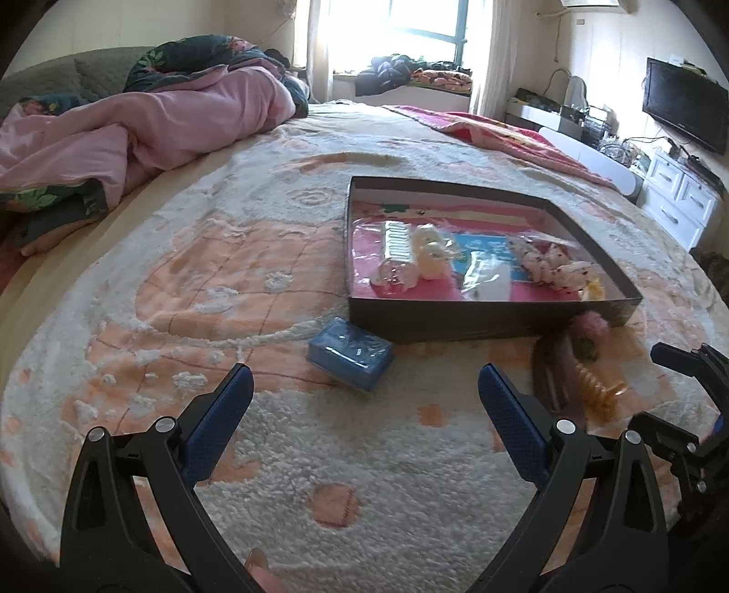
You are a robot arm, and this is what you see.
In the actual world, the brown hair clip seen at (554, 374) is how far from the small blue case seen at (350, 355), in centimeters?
13.0 cm
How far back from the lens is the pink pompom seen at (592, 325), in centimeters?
15.9 cm
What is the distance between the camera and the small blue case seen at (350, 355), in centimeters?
14.8 cm
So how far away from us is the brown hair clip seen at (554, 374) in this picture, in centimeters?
14.4 cm
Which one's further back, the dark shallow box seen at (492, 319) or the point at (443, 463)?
the dark shallow box seen at (492, 319)
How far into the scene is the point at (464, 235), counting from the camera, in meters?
0.299 m
